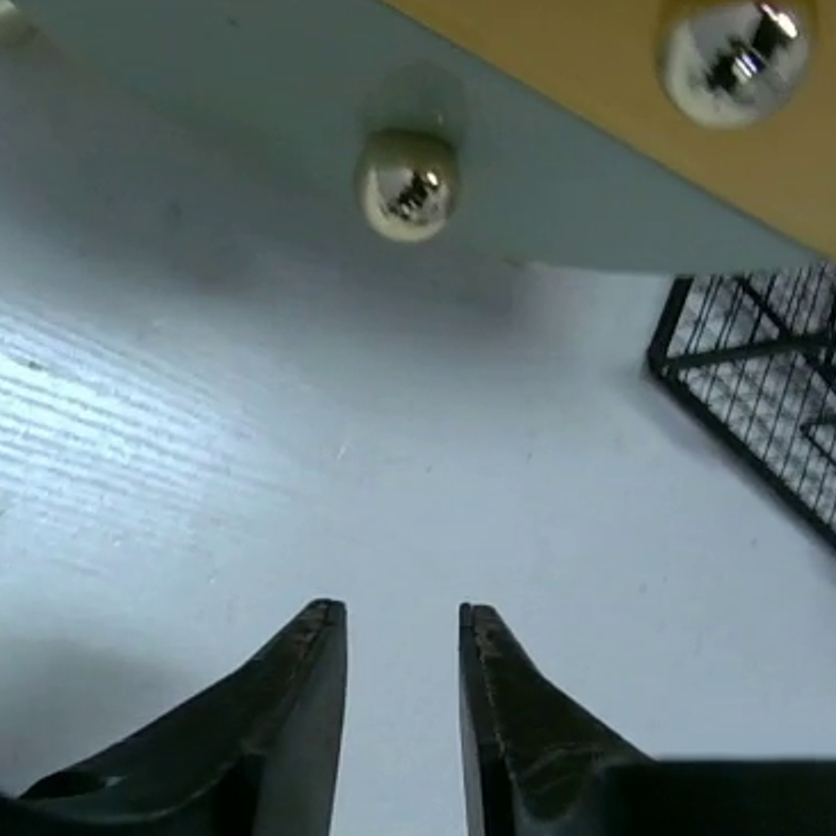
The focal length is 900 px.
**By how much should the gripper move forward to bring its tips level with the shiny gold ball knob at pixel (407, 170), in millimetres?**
89 millimetres

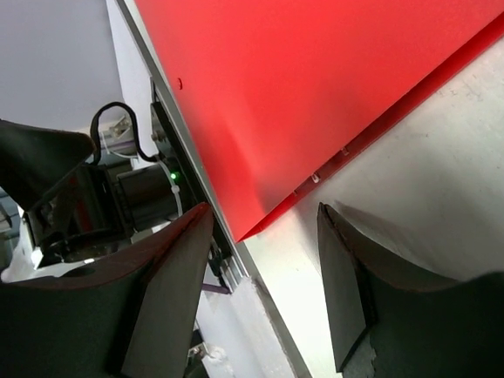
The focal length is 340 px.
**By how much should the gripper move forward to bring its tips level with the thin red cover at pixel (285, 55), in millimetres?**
34 millimetres

